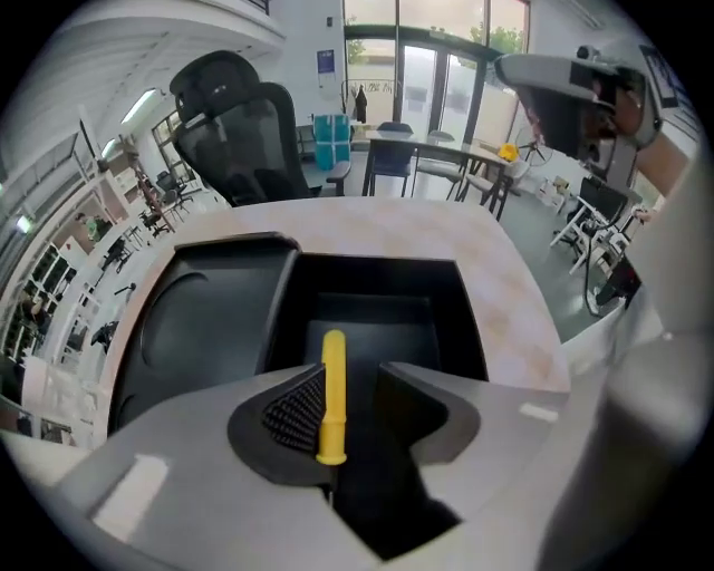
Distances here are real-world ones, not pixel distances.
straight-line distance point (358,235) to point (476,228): 21.4cm
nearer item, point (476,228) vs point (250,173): point (476,228)
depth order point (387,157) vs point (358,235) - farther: point (387,157)
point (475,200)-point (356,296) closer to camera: point (356,296)
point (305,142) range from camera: 274.8cm
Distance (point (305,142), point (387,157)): 248.1cm
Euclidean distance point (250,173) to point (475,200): 279.5cm
